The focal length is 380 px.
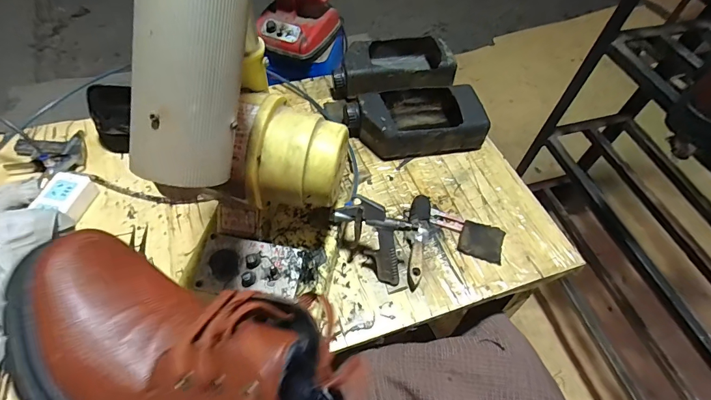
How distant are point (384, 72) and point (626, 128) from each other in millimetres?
653

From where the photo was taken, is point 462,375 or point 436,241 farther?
point 436,241

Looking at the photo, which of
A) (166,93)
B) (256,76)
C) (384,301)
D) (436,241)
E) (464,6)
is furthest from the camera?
(464,6)

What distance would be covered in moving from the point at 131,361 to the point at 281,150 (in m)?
0.210

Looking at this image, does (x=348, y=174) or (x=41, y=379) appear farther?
(x=348, y=174)

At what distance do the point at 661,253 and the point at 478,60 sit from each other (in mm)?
1082

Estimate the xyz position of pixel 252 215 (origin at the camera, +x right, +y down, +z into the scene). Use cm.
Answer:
(-12.1, 1.8, 45.1)

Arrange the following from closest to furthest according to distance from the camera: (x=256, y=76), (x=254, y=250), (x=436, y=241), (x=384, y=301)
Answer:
(x=256, y=76)
(x=254, y=250)
(x=384, y=301)
(x=436, y=241)

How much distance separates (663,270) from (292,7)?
4.619ft

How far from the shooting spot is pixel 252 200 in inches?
15.36

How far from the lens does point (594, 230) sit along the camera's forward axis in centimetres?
114.9

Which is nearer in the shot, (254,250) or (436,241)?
(254,250)

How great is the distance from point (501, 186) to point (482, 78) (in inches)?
51.17

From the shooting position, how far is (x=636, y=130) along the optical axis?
920 mm

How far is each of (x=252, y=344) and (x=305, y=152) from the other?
19.7 centimetres

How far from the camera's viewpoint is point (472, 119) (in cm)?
61.8

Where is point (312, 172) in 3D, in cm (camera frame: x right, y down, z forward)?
(-4.2, -2.7, 37.6)

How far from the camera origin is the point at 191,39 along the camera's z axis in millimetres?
217

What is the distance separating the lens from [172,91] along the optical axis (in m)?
0.225

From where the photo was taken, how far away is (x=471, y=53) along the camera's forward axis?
5.955 feet

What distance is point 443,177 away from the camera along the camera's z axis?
2.052ft

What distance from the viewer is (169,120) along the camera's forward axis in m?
0.230

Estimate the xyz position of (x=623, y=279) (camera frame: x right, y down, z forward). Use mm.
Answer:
(779, 230, 1111)
